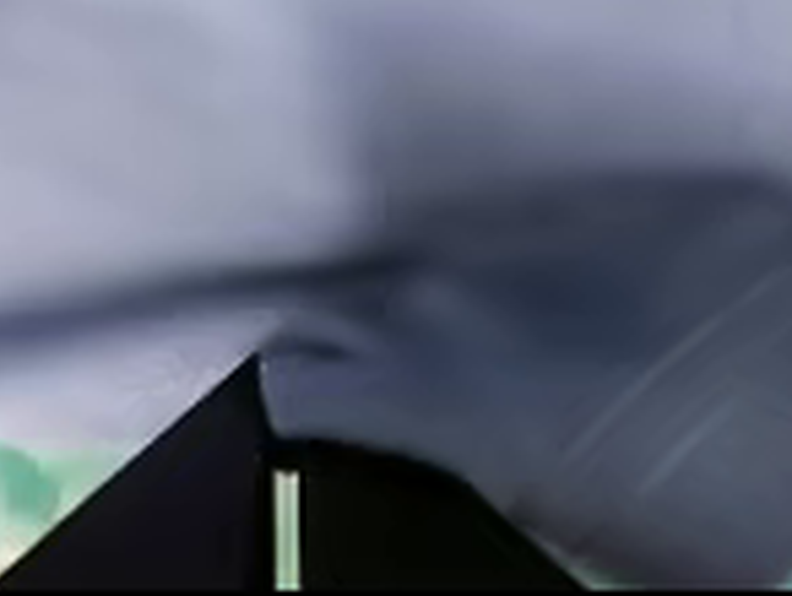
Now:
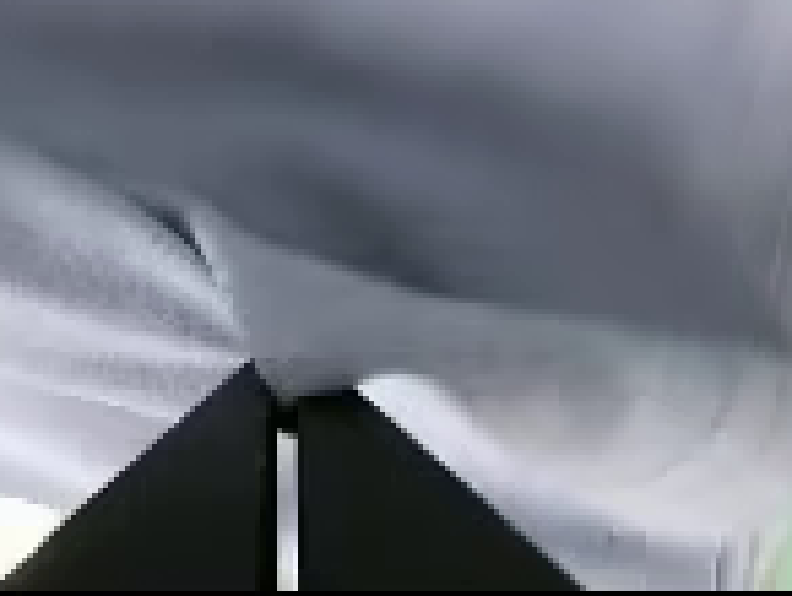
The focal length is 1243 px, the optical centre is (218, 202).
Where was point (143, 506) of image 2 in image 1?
on the gripper
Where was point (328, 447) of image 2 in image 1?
on the gripper
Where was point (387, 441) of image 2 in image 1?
on the gripper
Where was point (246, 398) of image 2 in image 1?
on the gripper
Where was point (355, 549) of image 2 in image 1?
on the gripper
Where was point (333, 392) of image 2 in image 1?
on the gripper
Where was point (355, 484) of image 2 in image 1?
on the gripper
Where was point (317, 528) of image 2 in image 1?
on the gripper
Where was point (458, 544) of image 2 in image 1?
on the gripper
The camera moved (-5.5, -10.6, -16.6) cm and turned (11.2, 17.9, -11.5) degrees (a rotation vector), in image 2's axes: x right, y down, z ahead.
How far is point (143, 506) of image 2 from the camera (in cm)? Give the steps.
In image 1: it moves with the camera, so can't triangulate
Depth by eye ≈ 11.9 cm
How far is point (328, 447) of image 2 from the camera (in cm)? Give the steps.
In image 1: it moves with the camera, so can't triangulate
Depth by eye ≈ 13.9 cm
